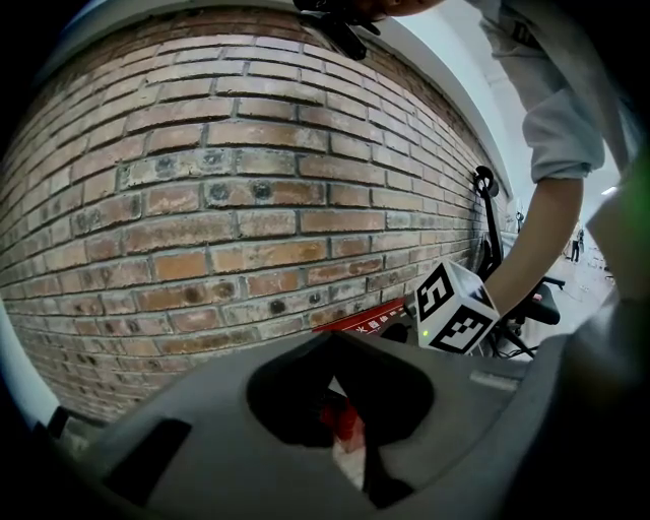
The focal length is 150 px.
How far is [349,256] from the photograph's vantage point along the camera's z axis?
1.229 ft

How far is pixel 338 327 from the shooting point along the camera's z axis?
1.148ft

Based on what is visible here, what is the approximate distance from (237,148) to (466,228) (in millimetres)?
1089

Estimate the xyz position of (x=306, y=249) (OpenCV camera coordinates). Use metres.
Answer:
(-0.044, -0.019, 0.322)

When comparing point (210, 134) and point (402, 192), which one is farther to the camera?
point (402, 192)

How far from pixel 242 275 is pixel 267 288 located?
5.8 cm

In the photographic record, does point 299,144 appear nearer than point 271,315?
Yes

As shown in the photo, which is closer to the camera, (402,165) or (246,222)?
(246,222)

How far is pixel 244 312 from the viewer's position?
28.9 cm

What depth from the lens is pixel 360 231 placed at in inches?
14.70

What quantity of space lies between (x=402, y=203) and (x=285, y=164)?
1.137ft

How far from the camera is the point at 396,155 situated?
37.6cm

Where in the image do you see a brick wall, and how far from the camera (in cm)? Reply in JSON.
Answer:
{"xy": [235, 202], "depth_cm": 24.2}

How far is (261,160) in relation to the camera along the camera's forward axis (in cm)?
24.5

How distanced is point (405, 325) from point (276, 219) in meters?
0.284

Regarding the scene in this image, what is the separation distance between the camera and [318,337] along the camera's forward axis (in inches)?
3.61

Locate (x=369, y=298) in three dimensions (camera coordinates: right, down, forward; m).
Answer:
(0.126, 0.119, 0.438)

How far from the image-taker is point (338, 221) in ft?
1.118
